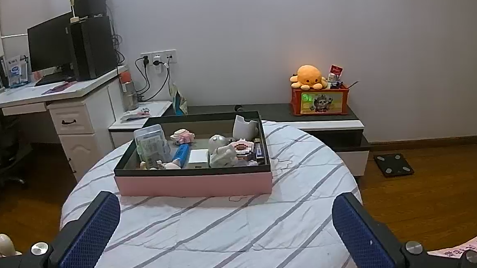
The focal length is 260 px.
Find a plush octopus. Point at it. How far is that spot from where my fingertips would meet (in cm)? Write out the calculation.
Where the fingertips would meet: pixel (226, 193), depth ≈ 12.9 cm
Plush octopus: pixel (308, 77), depth ≈ 135.7 cm
Ahead = object depth − fingertip depth = 135.7 − 12.9 = 122.8 cm
Right of the fingertips ≈ 46.5 cm
Down from the fingertips ≈ -29.0 cm
Straight-line distance = √(ahead² + right² + down²) = √(122.8² + 46.5² + (-29.0)²) = 134.5 cm
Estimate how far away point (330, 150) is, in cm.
53.0
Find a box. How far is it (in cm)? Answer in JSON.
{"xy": [312, 101], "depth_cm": 139.6}
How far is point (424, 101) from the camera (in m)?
1.49
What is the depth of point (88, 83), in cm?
128.3
